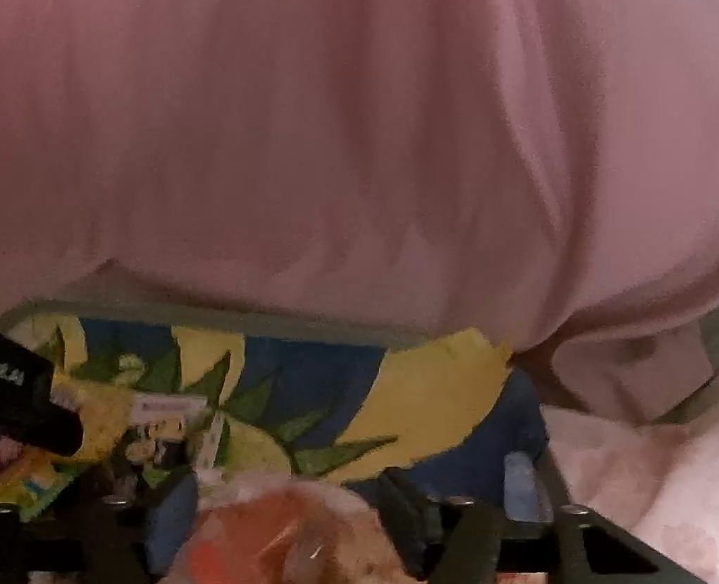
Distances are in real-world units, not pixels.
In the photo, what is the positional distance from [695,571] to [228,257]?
39.7 centimetres

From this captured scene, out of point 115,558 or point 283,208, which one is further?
point 283,208

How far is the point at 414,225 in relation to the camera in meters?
0.39

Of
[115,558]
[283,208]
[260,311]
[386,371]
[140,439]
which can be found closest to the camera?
[115,558]

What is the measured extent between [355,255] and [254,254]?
86mm

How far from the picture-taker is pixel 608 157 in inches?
11.90

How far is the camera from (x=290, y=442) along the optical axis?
0.29 metres

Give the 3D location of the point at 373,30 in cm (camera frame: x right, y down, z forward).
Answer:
(1.6, -19.8, 36.2)

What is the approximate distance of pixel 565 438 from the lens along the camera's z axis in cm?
29.7

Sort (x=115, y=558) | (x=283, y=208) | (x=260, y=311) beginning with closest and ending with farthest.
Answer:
(x=115, y=558) < (x=260, y=311) < (x=283, y=208)

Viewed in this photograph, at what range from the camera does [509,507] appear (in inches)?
8.71

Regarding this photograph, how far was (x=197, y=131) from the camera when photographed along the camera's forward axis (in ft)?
1.50

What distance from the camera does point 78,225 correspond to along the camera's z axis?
48.7 cm

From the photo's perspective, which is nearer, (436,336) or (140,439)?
(140,439)

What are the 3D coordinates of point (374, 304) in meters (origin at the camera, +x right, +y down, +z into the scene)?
(0.011, 0.009, 0.386)

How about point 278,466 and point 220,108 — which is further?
point 220,108

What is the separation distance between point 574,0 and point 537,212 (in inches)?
5.94

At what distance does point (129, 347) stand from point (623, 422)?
0.36 meters

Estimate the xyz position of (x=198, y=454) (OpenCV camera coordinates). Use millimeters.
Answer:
(-76, 78, 234)

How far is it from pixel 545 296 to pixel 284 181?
0.23m

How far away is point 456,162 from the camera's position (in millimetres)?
361

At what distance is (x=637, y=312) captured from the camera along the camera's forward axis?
340 millimetres
